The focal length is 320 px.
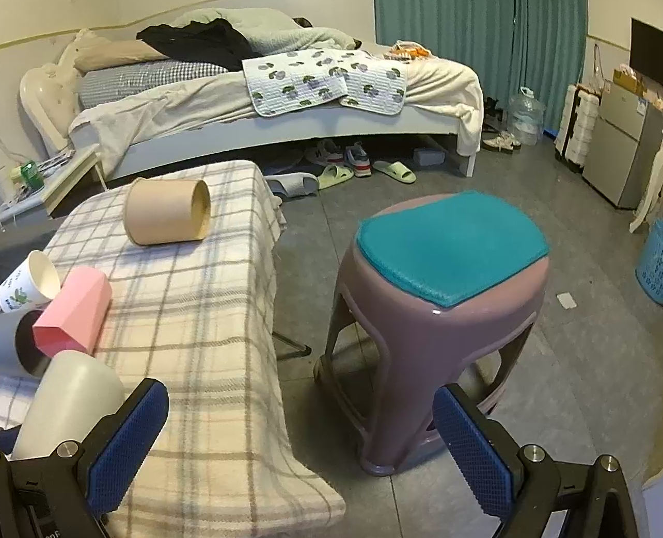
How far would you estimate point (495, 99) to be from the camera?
2.691 metres

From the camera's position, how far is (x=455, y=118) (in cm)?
132.0

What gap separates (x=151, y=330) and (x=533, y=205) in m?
1.756

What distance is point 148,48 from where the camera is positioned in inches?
43.32

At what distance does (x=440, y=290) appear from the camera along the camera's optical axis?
35.9cm

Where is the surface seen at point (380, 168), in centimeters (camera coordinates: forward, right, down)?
(157.1, 25.8, -51.7)

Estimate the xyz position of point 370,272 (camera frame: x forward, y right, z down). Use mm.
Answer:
(397, 49, 4)

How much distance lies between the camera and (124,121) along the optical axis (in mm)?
1072

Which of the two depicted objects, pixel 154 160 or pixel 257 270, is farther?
pixel 154 160

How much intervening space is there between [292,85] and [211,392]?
4.146 ft

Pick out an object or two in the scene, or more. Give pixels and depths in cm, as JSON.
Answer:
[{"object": "teal cushion", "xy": [446, 284], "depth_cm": 36.5}]

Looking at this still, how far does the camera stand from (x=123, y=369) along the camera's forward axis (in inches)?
9.14

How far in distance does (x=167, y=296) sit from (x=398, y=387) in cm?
32.5

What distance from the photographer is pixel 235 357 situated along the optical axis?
245mm

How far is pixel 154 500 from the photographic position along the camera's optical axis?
15.1cm

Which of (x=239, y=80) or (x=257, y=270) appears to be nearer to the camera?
(x=257, y=270)

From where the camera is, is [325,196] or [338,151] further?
[338,151]

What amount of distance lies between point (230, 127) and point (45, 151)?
985 millimetres
